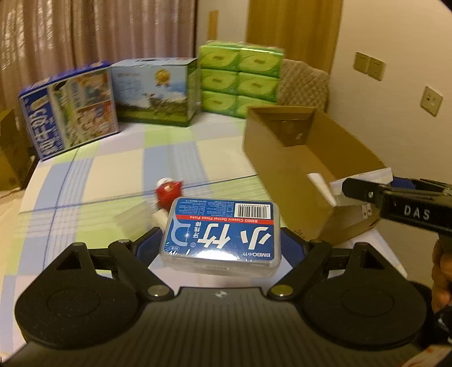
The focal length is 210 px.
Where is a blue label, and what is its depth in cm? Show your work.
Position in the image: (206, 228)
Edges: (169, 227), (273, 232)
Apparent span = sqrt((273 - 169)^2 + (232 - 227)^2) = 104 px
Real span ≈ 7.1 cm
Depth = focal length * real span / apparent span = 210 * 7.1 / 104 = 14.3 cm
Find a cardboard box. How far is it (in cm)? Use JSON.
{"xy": [299, 153], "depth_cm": 57.3}
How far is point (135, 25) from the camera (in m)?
1.067
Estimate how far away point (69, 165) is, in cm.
47.2
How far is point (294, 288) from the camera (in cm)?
6.1
